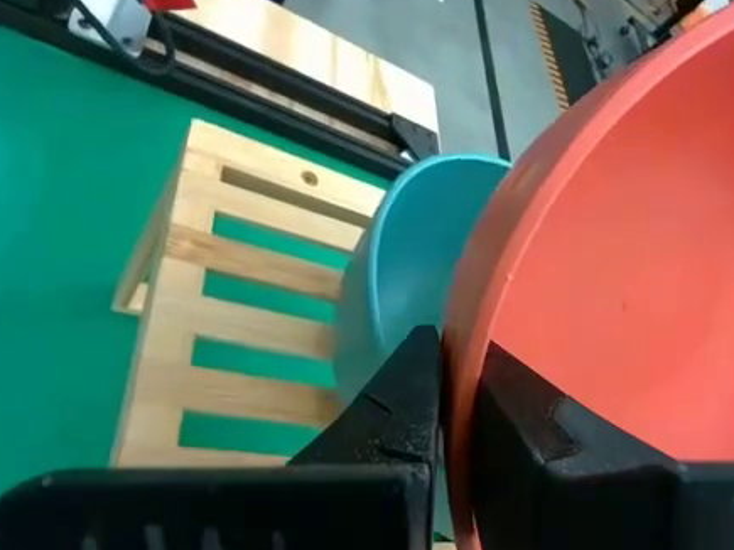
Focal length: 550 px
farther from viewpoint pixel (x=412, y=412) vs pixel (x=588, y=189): pixel (x=588, y=189)
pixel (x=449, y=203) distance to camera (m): 0.208
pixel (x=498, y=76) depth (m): 2.645
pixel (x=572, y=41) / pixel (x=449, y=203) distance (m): 3.768
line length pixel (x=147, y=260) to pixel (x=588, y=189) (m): 0.253
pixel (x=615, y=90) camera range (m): 0.080
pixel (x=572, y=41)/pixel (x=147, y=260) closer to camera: pixel (x=147, y=260)
